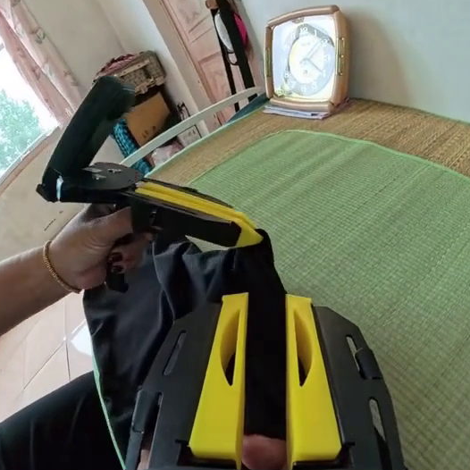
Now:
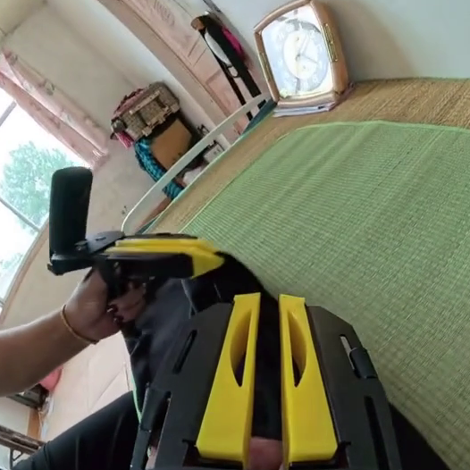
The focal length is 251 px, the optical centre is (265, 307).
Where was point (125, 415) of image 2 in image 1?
[84, 400]
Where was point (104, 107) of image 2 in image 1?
[88, 66]
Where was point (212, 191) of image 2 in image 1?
[190, 174]
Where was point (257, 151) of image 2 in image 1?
[243, 143]
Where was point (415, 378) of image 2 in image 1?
[387, 379]
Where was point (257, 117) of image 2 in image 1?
[245, 109]
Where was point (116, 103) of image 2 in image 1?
[102, 64]
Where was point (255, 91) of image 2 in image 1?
[249, 83]
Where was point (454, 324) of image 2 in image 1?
[422, 337]
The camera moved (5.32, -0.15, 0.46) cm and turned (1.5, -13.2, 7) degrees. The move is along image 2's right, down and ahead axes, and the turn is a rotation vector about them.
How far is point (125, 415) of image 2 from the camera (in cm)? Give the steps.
Same point in image 1: (84, 400)
Lens distortion: too large to triangulate
Depth by eye: about 35.9 cm
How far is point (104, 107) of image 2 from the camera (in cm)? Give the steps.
Same point in image 1: (88, 66)
Lens distortion: too large to triangulate
Depth by eye: about 176.2 cm
